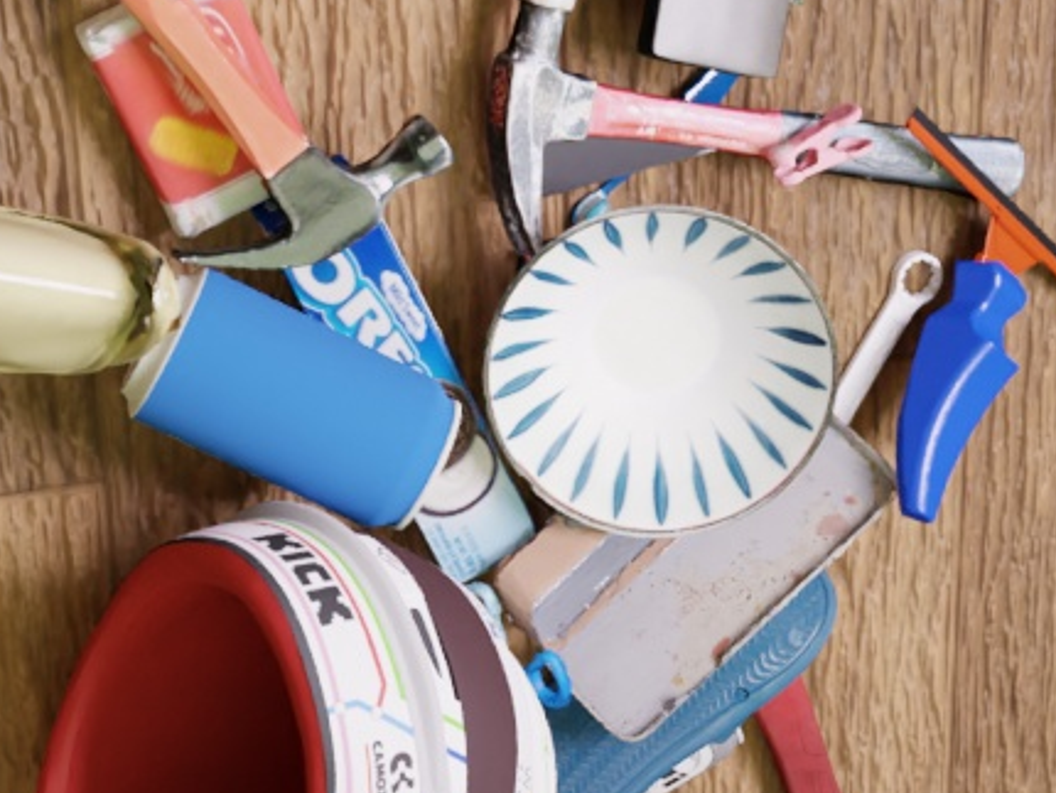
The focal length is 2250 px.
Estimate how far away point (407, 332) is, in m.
1.121
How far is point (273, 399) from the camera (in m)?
1.027
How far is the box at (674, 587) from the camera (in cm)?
120.7
